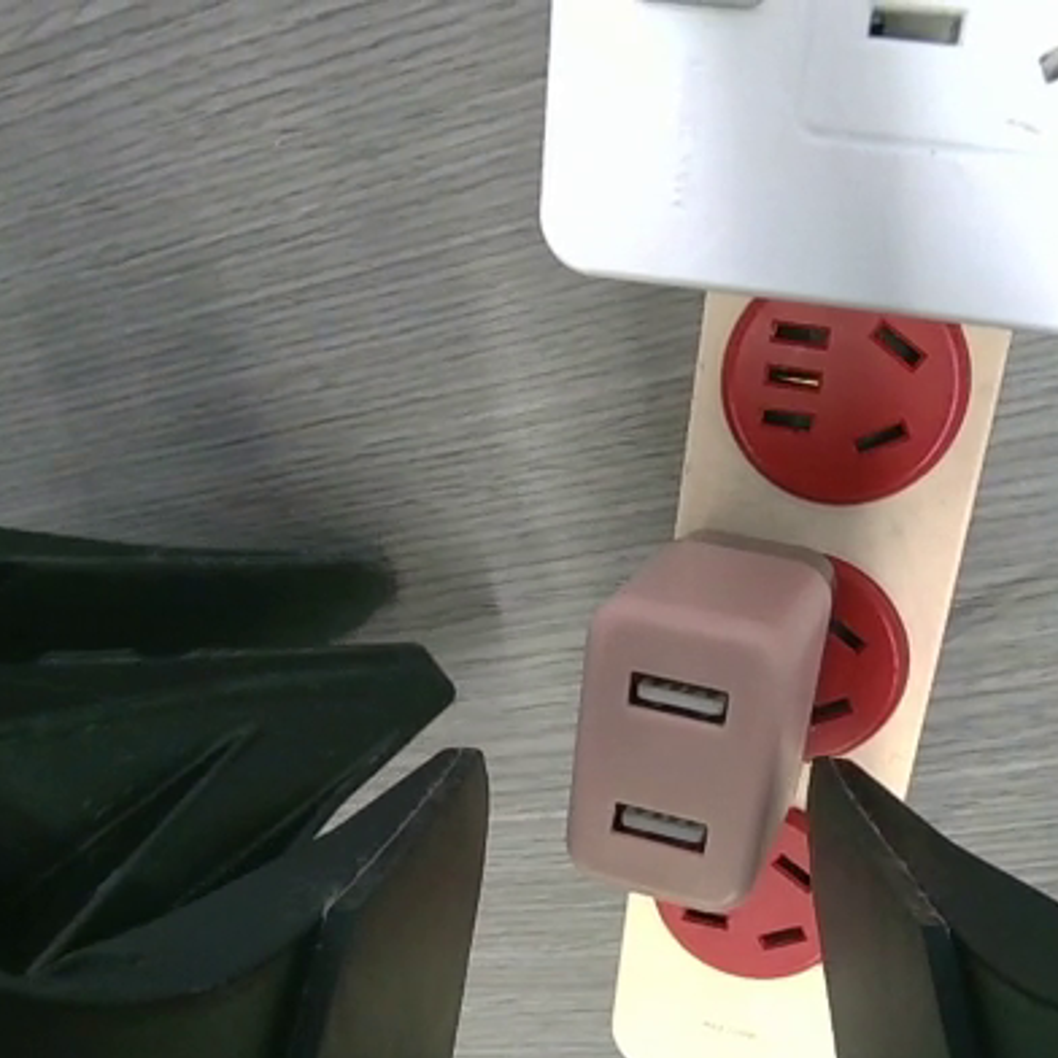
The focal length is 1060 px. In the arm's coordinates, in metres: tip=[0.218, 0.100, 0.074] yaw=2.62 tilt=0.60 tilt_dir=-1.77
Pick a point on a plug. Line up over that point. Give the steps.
Plug: at (703, 649)
Spot straight below the gripper: (642, 774)
Gap right in the image ≈ 0.009 m
Gap up in the image ≈ 0.022 m
Image right, in the arm's axes = (cos(yaw), sin(yaw)) = (cos(2.62), sin(2.62)) = (-0.867, 0.498)
Image up, in the arm's axes = (-sin(yaw), cos(yaw)) = (-0.498, -0.867)
Move = gap right × image right + gap up × image up = 0.009 × (-0.867, 0.498) + 0.022 × (-0.498, -0.867) = (-0.019, -0.015) m
Goal = tip + move = (0.218, 0.100) + (-0.019, -0.015) = (0.199, 0.085) m
Length of the move = √((-0.019)² + (-0.015)²) = 0.024 m
Lined up already (within 0.02 m)? 0.024 ≥ 0.02, so no
